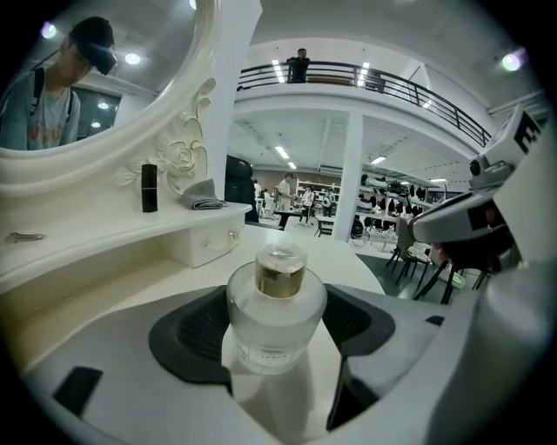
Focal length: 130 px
Point to the little drawer, then give the depth in metres. Don't guess: give "NOT_FOUND" if it isn't shown.
Answer: [208, 240], 0.203m
Locate the bottle with one point. Don't guess: give "NOT_FOUND" if it isn't shown.
Answer: [277, 317]
is there a grey cloth here
Yes or no?
Answer: yes
